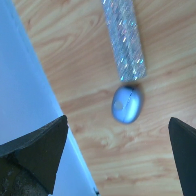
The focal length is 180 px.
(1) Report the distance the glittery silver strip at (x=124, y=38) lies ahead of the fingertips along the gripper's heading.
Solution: About 128 mm, forward only.
